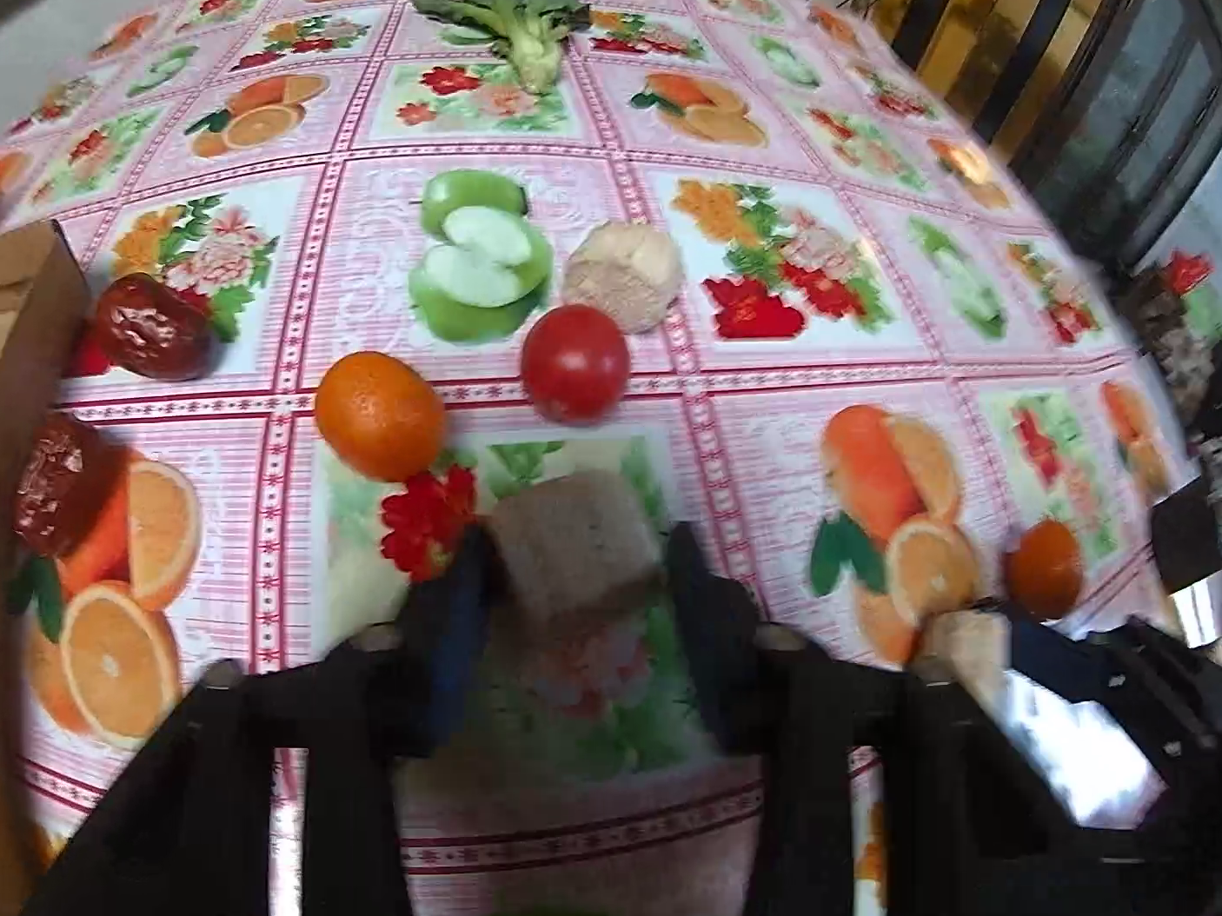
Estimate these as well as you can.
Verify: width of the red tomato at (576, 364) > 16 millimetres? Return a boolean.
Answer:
True
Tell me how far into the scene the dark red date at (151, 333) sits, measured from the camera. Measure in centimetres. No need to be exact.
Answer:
Approximately 12 centimetres
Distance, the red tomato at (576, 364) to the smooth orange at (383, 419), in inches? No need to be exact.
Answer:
Approximately 2 inches
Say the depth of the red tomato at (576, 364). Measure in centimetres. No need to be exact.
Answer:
Approximately 13 centimetres
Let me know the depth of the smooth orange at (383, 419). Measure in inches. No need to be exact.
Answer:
Approximately 4 inches
